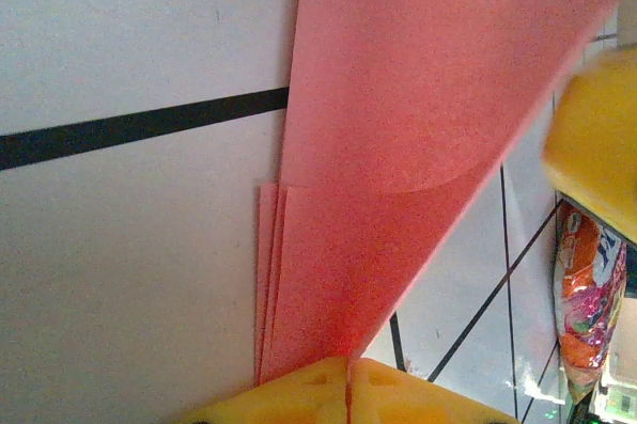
Is the snack packet near [590, 275] to the right of the tool center point of the end effector?
Yes.

If the camera-carrying gripper advances 10 inches, do the fingertips travel past the point even with the snack packet near [590, 275]?
Yes.

